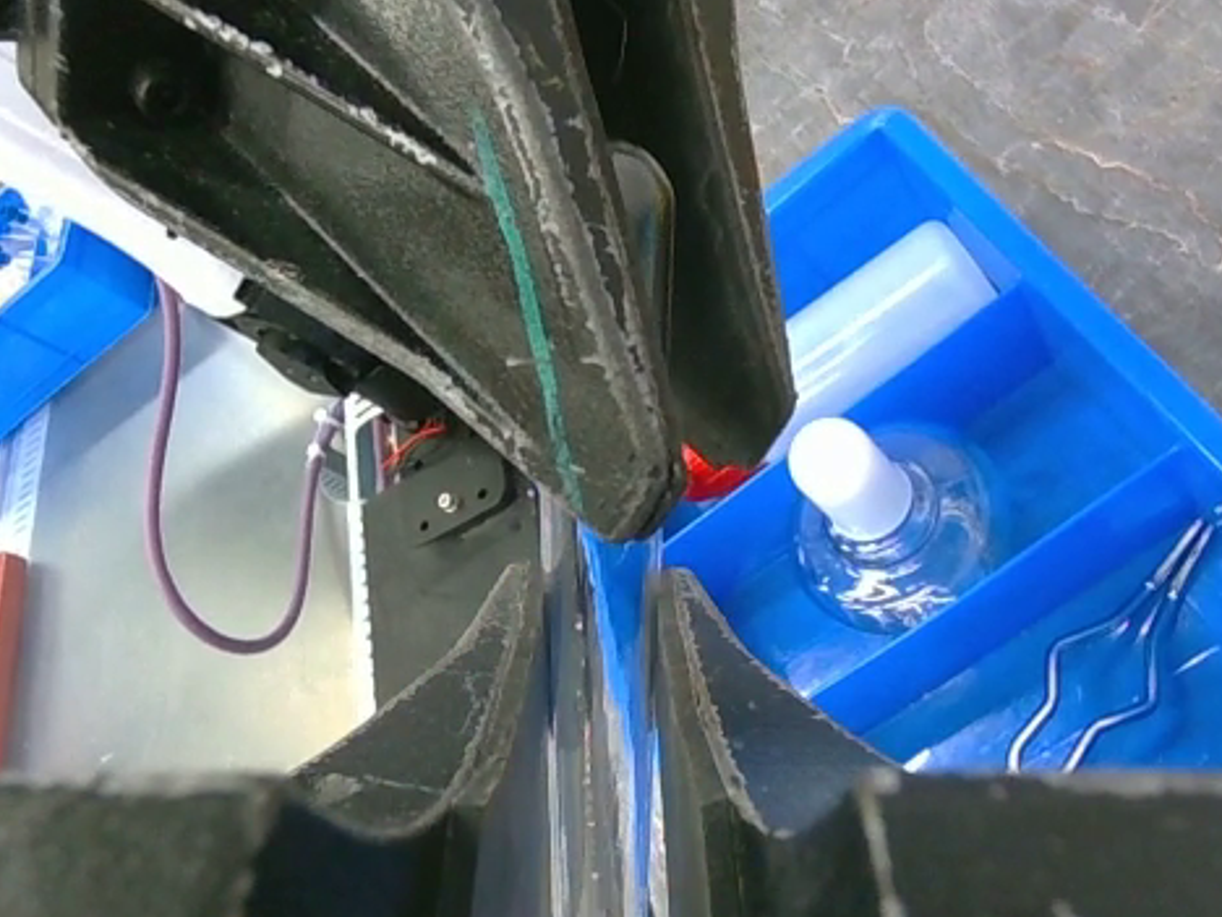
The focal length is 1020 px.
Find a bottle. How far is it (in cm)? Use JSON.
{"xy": [894, 526], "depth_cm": 33.5}
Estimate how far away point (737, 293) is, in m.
0.112
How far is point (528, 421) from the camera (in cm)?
10.5
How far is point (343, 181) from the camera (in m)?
0.111
